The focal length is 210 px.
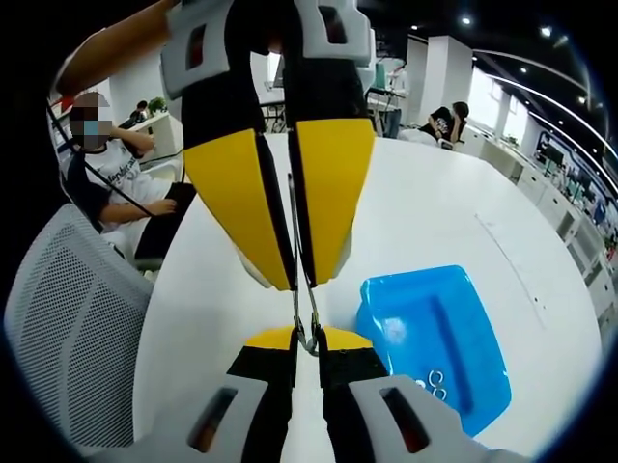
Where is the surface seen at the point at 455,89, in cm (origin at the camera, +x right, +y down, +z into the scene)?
(274.3, -280.1, 236.7)

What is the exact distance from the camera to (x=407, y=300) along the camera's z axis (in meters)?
0.19

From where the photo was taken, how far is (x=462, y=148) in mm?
2432

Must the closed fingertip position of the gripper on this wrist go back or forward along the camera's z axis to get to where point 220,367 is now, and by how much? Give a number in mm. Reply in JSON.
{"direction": "forward", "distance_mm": 20}

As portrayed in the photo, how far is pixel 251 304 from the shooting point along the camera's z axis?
19.7 cm

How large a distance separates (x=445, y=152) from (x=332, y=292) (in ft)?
2.53

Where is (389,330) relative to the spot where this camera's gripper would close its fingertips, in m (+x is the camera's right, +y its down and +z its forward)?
(0.074, 0.032, 0.052)

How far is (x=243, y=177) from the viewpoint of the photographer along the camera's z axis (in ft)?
0.16

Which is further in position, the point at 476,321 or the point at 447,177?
the point at 447,177

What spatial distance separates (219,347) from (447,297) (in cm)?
24.4

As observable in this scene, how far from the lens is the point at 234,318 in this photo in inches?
7.24

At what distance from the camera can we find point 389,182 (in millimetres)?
397

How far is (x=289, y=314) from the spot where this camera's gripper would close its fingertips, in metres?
0.07

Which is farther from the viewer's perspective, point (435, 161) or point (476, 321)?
point (435, 161)

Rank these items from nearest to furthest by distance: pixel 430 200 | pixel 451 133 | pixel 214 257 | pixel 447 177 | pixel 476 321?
pixel 476 321 < pixel 214 257 < pixel 430 200 < pixel 447 177 < pixel 451 133

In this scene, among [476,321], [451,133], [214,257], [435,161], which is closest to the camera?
[476,321]

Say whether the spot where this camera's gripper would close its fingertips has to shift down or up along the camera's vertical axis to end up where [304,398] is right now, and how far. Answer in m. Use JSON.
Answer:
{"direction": "down", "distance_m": 0.076}

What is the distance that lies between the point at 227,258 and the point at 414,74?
15.235 feet

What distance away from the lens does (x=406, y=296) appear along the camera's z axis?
188 mm

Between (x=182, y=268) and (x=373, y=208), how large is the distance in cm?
29.8

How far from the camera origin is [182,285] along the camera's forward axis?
0.20 metres

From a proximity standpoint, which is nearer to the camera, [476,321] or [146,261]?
[476,321]

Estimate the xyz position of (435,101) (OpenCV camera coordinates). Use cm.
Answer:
(235.8, -254.3, 269.4)

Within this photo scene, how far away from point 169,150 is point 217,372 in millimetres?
3497

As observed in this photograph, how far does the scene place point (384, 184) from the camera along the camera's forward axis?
1.277 ft

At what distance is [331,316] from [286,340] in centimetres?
11.3

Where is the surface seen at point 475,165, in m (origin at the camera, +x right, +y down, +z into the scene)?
(0.685, -0.295, 0.608)
